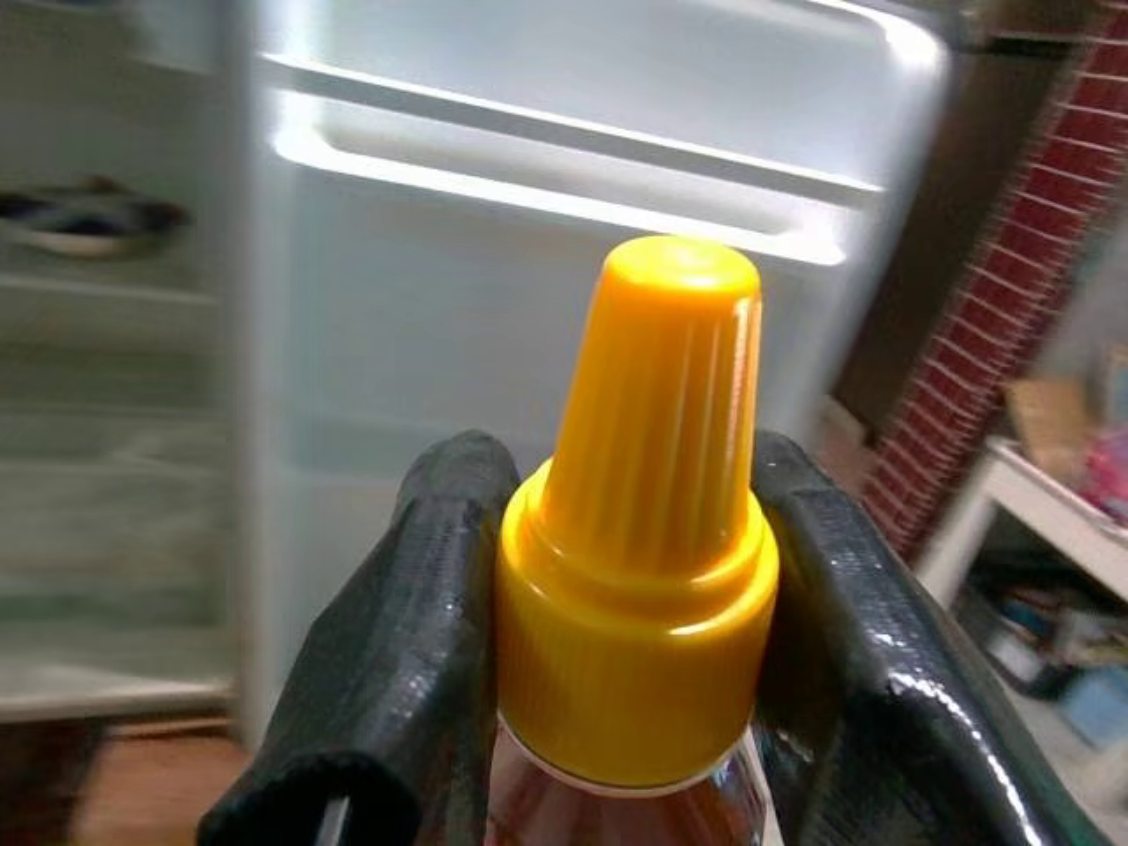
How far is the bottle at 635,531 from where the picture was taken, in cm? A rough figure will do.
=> 6 cm
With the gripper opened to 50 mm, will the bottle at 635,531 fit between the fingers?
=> yep
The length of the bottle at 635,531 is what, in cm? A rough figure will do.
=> 6 cm
